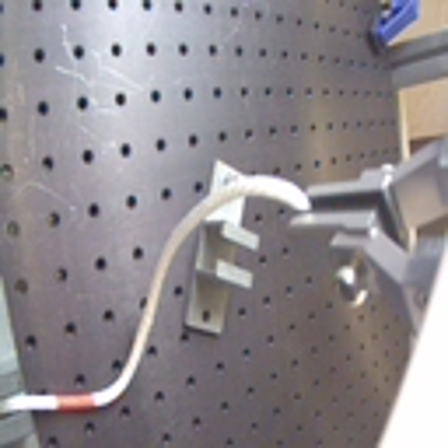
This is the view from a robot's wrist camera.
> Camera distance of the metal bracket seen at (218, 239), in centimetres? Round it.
The range from the camera to the metal bracket seen at (218, 239) is 25 cm.
